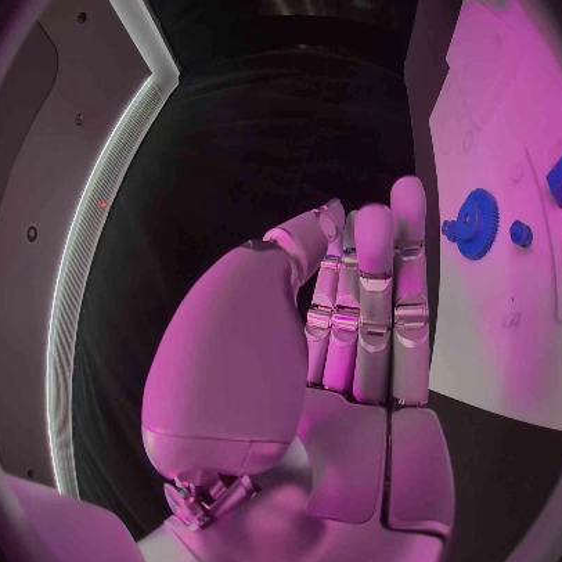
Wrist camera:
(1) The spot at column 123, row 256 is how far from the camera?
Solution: Approx. 786 mm.
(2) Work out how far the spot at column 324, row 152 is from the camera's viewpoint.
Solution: Approx. 651 mm.
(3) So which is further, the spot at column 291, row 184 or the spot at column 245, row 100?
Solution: The spot at column 245, row 100.
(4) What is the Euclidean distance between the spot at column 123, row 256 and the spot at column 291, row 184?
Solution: Approx. 881 mm.
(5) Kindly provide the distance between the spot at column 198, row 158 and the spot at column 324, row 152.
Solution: Approx. 591 mm.
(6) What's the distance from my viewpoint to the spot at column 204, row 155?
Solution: Approx. 793 mm.
